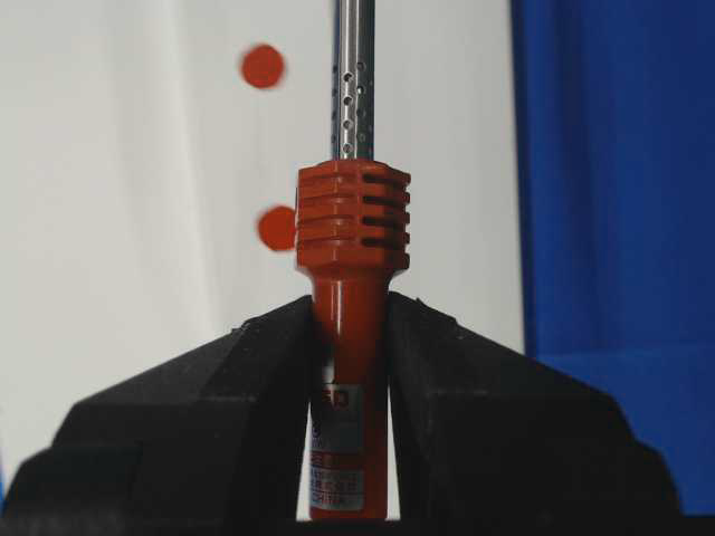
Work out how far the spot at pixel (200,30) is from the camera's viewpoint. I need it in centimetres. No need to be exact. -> 29
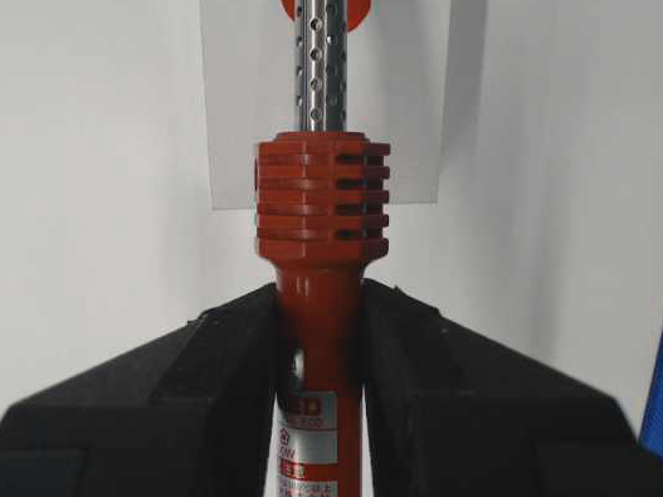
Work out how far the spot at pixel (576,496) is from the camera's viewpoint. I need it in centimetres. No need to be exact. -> 7
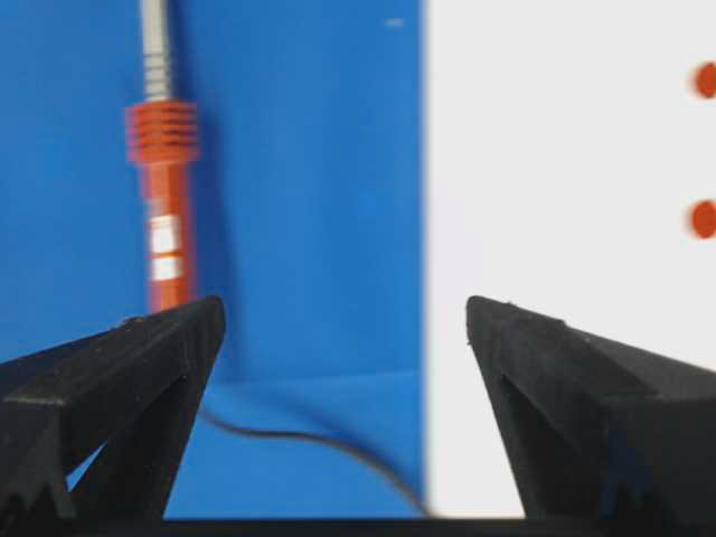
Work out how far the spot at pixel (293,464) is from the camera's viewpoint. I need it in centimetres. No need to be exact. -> 34
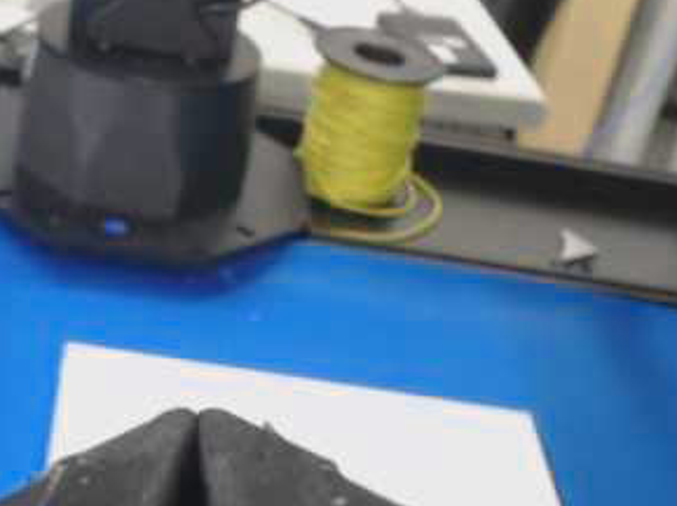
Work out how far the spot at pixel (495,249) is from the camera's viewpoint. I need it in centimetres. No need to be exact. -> 79
